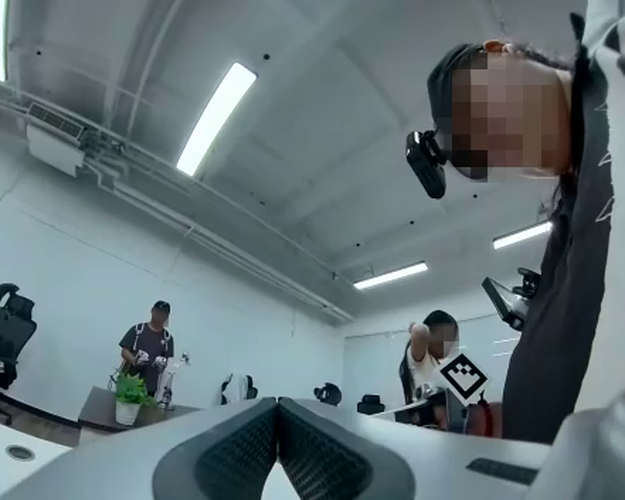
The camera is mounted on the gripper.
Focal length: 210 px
Of the two, point (x=228, y=350) and point (x=340, y=479), which one is farther back?
Answer:
Point (x=228, y=350).
depth of point (x=393, y=179)
Answer:
~10.5 ft.
Which is closer to the camera if you compare point (x=153, y=247) and point (x=455, y=183)?
Answer:
Point (x=153, y=247).
